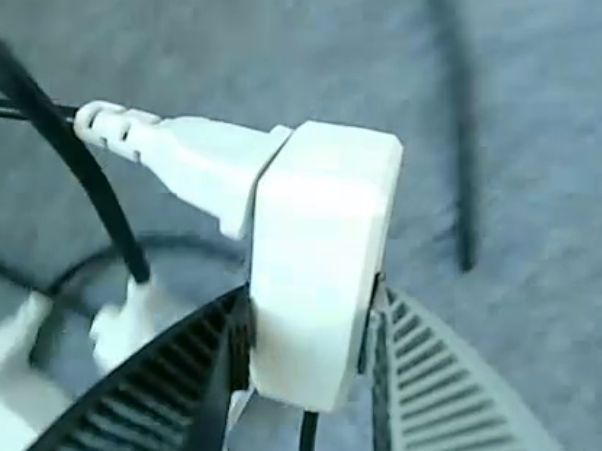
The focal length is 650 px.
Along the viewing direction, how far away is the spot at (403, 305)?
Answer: 0.117 meters
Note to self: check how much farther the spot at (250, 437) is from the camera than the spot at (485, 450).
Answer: 0.142 meters
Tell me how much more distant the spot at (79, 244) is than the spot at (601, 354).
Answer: 0.038 meters
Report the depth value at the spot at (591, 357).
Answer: 0.190 meters
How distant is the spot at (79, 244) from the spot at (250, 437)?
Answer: 0.089 meters
